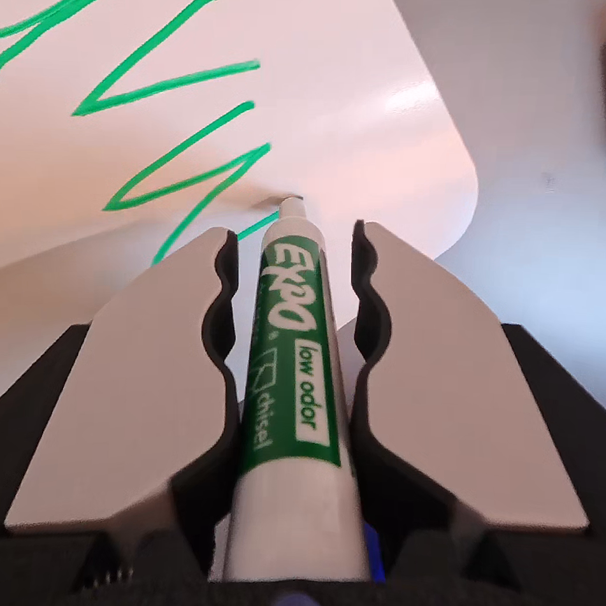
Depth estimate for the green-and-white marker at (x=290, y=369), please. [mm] 85 millimetres.
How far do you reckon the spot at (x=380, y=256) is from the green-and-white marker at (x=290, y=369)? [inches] 1.6 inches.
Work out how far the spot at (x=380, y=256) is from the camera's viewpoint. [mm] 113 millimetres.
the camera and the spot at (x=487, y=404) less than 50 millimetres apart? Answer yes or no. No.
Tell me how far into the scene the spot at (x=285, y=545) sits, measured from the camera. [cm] 6.4 centimetres.
